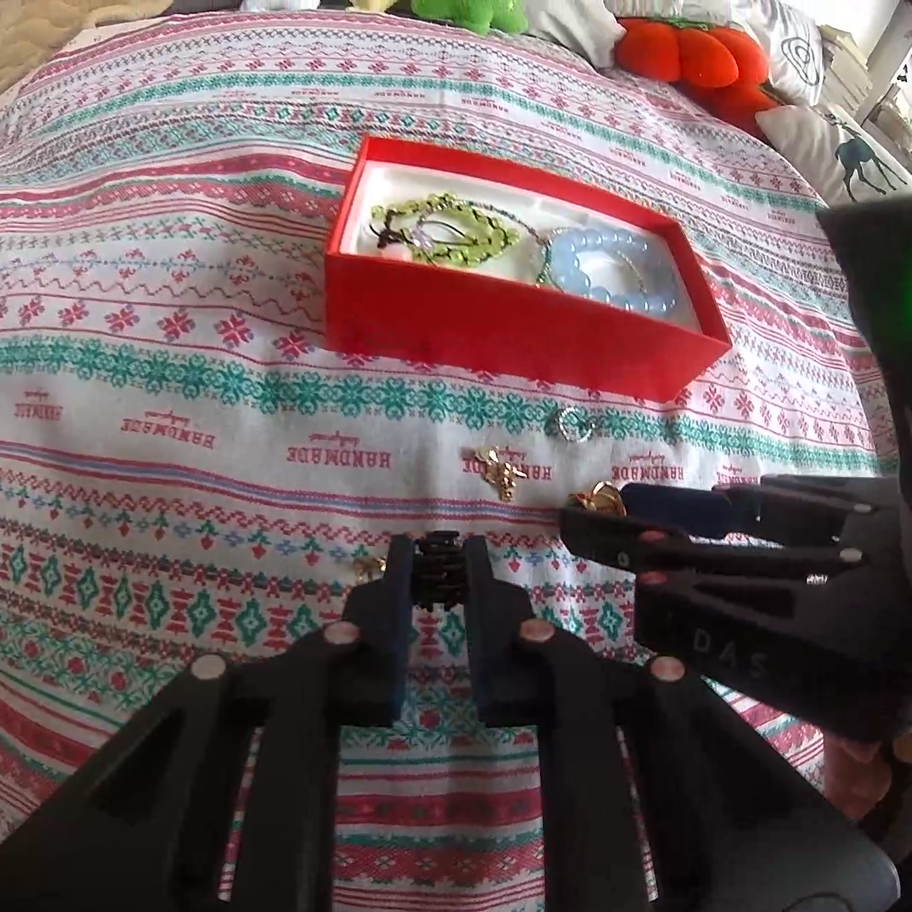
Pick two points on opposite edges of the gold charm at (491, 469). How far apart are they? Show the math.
Real size: about 2.0 cm
Endpoints: (476, 457), (514, 487)
Size in pixels = sqrt((514 - 476)^2 + (487 - 457)^2) = 48 px
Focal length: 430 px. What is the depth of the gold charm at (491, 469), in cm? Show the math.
Depth = focal length * real size / size in pixels = 430 * 2.0 / 48 = 17.9 cm
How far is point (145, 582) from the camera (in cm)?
12.0
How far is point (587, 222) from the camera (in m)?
0.194
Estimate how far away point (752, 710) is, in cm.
14.0
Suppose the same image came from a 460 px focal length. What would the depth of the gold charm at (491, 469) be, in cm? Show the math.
Depth = focal length * real size / size in pixels = 460 * 2.0 / 48 = 19.2 cm
